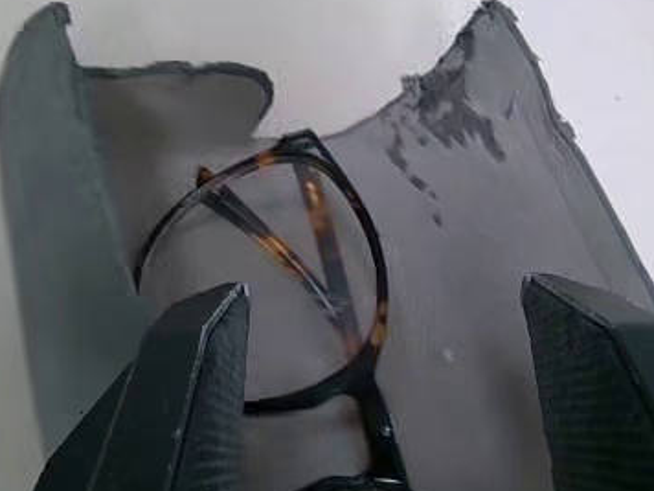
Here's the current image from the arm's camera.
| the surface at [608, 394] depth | 7 centimetres |
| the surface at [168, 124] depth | 16 centimetres |
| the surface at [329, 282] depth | 15 centimetres |
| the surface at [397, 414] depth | 14 centimetres |
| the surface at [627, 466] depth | 7 centimetres |
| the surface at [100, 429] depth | 7 centimetres |
